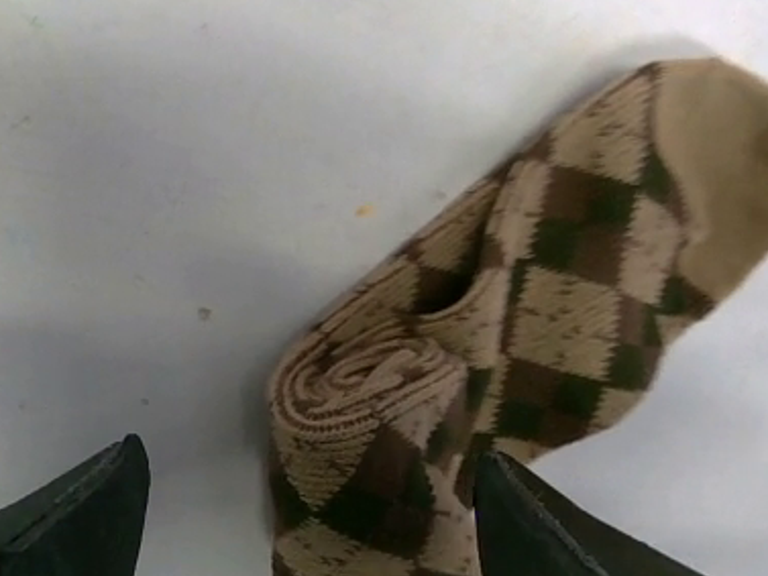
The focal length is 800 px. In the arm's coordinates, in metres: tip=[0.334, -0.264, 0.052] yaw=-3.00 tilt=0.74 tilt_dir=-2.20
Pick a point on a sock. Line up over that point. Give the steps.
Sock: pixel (522, 318)
Spot straight below the gripper: (219, 389)
Error right in the picture ≈ 0.076 m
Error up in the picture ≈ 0.009 m
Picture right, in the arm's axes = (cos(yaw), sin(yaw)) = (cos(-3.00), sin(-3.00)) = (-0.990, -0.141)
Picture up, in the arm's axes = (-sin(yaw), cos(yaw)) = (0.141, -0.990)
Move = error right × picture right + error up × picture up = 0.076 × (-0.990, -0.141) + 0.009 × (0.141, -0.990) = (-0.074, -0.020) m
Target = tip + move = (0.334, -0.264) + (-0.074, -0.020) = (0.260, -0.284) m
Length of the move = √((-0.074)² + (-0.020)²) = 0.077 m
Lined up already (within 0.02 m)? 0.077 ≥ 0.02, so no
